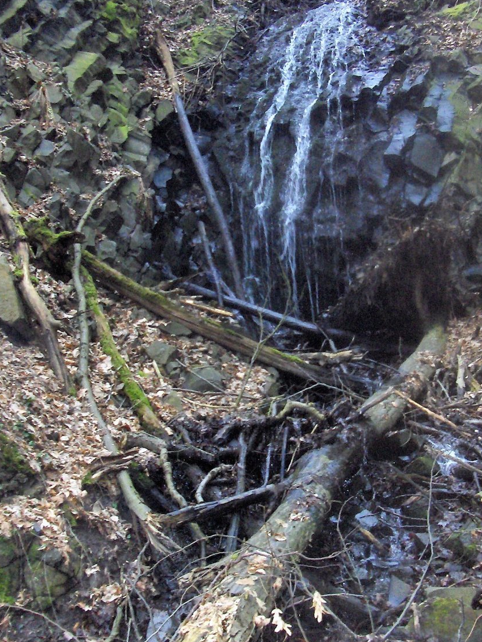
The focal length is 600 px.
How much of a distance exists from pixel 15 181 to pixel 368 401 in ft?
17.0

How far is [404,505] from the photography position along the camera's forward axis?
5.78 metres

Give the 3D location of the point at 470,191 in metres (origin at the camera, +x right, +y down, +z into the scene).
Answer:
(3.44, -1.94, 8.90)

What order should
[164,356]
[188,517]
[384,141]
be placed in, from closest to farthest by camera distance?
[188,517] < [164,356] < [384,141]

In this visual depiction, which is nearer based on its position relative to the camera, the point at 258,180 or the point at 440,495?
the point at 440,495

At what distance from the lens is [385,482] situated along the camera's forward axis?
243 inches

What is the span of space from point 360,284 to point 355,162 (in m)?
2.05

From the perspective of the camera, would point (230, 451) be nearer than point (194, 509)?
No

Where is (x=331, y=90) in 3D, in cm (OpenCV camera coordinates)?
(159, -401, 1051)

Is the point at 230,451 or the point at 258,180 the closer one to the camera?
the point at 230,451

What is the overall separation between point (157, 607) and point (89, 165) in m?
6.22

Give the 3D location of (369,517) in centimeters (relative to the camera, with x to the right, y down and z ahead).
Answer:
(128, 196, 585)

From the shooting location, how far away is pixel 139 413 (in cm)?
625

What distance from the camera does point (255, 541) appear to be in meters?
4.57

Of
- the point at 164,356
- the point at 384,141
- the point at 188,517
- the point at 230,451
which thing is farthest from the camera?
the point at 384,141

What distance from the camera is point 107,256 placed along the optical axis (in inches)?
331

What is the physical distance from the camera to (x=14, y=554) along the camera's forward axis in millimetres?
4441

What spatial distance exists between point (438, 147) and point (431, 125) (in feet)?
1.25

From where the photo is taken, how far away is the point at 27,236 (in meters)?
7.26

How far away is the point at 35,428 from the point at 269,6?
11512 millimetres

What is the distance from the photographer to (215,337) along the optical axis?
7.98 m

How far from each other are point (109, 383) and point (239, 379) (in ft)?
5.75

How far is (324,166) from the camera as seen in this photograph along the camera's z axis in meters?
9.99
